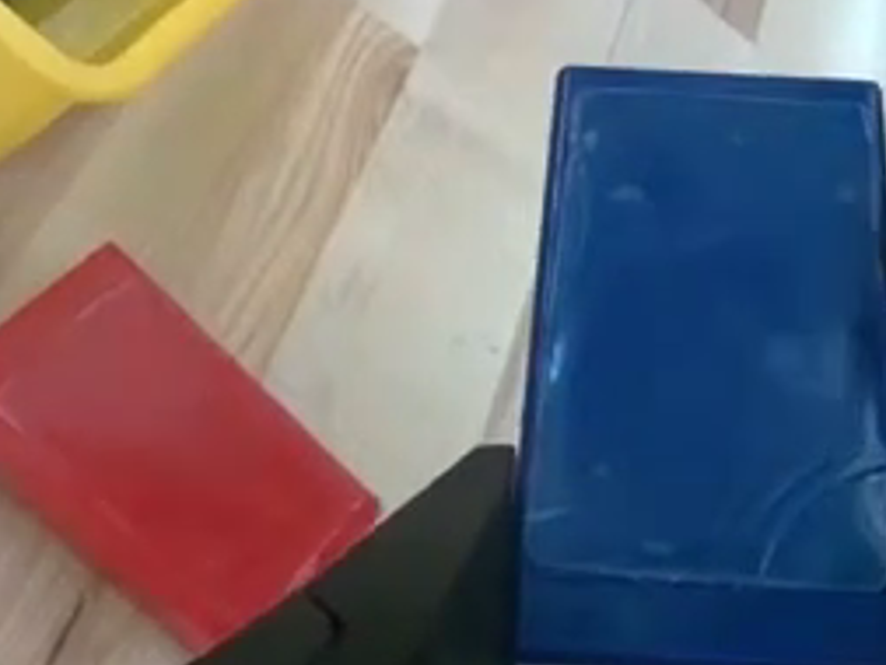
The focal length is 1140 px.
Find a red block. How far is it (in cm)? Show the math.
Location: (113, 418)
Opposite edges: (66, 540), (240, 367)
Size in pixels = √((240 − 66)² + (540 − 367)²) = 245 px
Physical size ≈ 3.6 cm
Depth = focal length × physical size ÷ size in pixels = 1140 × 3.6 ÷ 245 = 16.8 cm
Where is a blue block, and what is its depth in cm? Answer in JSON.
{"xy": [712, 502], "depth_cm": 9.7}
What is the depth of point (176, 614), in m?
0.165
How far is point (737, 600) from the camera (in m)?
0.093
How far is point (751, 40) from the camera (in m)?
0.332
